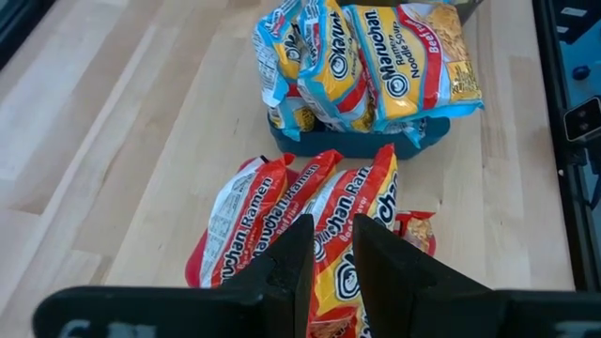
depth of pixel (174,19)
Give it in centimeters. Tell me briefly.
Depth: 43.6 centimeters.
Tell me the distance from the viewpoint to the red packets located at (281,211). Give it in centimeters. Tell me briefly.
I'd estimate 21.9 centimeters.
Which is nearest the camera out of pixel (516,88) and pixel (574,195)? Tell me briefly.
Pixel (574,195), I think.
